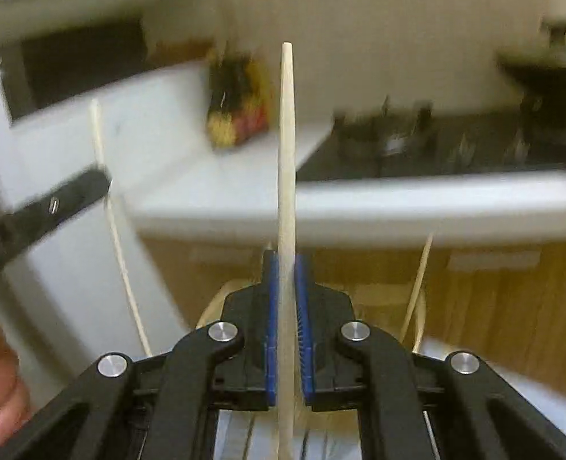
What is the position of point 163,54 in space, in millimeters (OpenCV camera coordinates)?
(-354, -502, 895)

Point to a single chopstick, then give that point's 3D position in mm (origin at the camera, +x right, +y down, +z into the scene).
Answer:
(287,149), at (2, -35, 151)

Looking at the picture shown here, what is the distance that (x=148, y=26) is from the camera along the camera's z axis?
1.055 metres

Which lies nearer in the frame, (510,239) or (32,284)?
(510,239)

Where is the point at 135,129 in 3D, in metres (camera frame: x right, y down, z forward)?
(-0.334, -0.217, 0.722)

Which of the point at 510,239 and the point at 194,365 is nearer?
the point at 194,365

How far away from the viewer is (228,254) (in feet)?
2.129

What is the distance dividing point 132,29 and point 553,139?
1304mm

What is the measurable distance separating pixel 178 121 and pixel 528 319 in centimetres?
89.0

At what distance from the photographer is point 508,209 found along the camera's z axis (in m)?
0.393

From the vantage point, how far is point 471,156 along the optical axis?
511mm

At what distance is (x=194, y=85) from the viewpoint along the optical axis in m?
0.887

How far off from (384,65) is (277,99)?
1.166 ft

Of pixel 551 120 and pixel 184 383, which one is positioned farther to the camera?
pixel 551 120

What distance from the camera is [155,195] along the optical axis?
0.750 m

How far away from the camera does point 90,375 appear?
66 mm

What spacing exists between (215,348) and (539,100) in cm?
76.8

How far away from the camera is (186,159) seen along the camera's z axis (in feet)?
2.890
